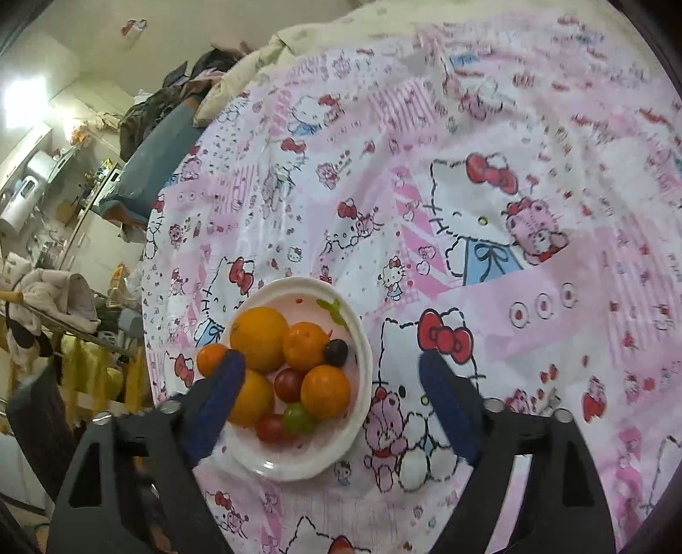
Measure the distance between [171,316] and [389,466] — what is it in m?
0.355

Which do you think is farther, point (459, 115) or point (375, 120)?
point (375, 120)

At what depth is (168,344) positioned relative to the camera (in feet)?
1.047

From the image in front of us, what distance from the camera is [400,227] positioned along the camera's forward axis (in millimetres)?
239

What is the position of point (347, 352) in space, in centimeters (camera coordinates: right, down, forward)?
(0.5, 6.2, 21.4)

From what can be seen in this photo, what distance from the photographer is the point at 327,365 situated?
20.5 centimetres

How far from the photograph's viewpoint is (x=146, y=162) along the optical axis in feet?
1.398

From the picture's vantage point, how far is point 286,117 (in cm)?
39.8

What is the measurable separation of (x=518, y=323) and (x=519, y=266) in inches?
1.71

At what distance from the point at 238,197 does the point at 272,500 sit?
426mm

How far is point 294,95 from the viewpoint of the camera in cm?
43.0

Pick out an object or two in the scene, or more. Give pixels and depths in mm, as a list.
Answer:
- white plate (364, 341): 195 mm
- pink cartoon-cat cloth (494, 189): 200 mm
- dark red tomato (289, 384): 217 mm
- green tomato (298, 417): 197 mm

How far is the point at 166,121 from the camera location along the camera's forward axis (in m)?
0.515

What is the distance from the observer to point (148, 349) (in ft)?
1.279

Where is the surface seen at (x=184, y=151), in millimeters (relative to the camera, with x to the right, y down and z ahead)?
(-396, -324, 542)

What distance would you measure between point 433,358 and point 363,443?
0.124 metres

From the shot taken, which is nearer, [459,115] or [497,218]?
[497,218]

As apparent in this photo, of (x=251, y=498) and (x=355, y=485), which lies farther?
(x=251, y=498)
